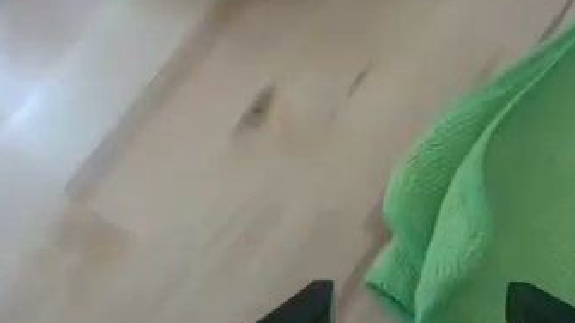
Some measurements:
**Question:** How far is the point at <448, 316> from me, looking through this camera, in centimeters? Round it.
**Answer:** about 16 cm

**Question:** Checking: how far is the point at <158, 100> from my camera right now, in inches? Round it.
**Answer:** about 9 in

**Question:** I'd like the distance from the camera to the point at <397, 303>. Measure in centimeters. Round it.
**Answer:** about 17 cm

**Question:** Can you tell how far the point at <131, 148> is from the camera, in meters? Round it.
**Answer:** about 0.23 m

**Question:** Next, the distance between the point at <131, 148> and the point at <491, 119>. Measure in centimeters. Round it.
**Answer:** about 14 cm

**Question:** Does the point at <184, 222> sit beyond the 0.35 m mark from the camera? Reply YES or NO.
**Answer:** NO

